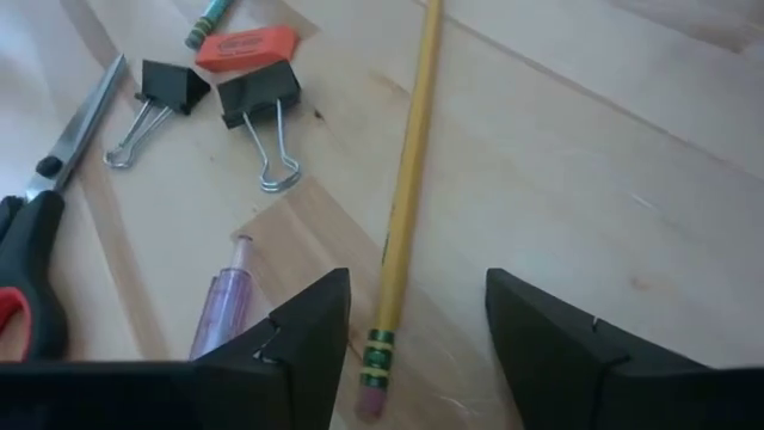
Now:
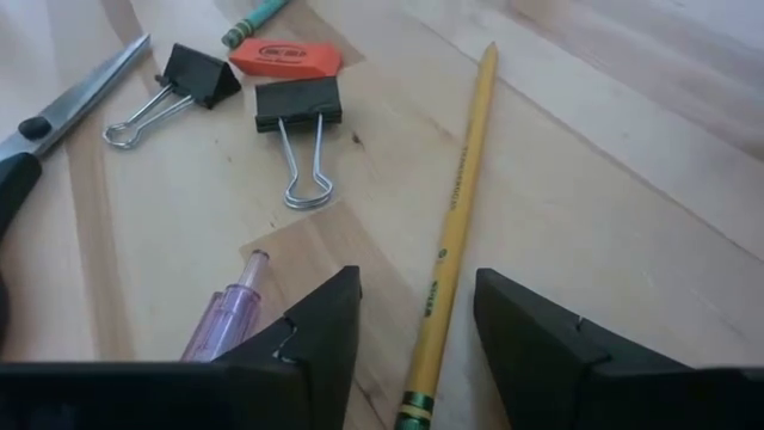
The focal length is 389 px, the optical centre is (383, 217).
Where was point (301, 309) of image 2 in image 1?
on the gripper
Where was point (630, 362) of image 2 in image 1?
on the gripper
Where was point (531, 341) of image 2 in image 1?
on the gripper
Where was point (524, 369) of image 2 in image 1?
on the gripper
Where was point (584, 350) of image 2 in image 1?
on the gripper
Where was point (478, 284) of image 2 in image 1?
on the gripper
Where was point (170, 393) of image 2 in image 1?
on the gripper
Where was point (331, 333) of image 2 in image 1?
on the gripper
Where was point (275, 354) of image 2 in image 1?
on the gripper
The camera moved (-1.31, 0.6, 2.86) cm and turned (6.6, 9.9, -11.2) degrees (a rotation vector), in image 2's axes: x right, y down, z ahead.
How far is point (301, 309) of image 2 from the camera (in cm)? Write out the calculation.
Match in image 1: it moves with the camera, so can't triangulate
Depth ≈ 7.8 cm
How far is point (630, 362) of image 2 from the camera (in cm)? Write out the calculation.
Match in image 1: it moves with the camera, so can't triangulate
Depth ≈ 5.9 cm
